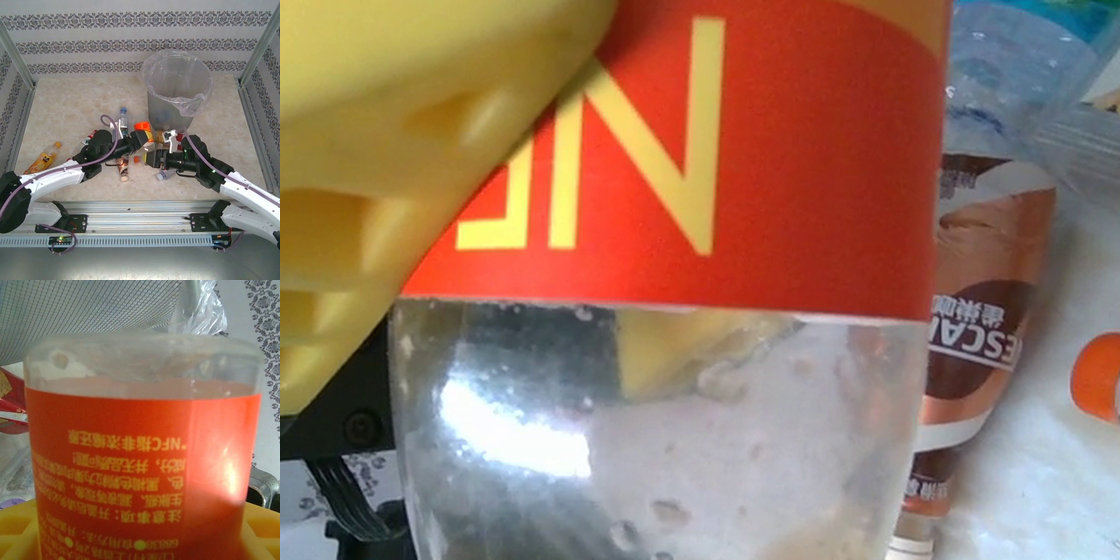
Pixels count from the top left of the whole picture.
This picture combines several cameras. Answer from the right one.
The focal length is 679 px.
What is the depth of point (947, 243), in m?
0.24
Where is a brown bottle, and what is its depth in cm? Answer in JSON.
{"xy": [973, 370], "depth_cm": 24.1}
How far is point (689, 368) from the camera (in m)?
0.06
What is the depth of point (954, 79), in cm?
25.5
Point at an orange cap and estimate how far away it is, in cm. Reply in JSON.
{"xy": [1112, 378], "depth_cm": 21.3}
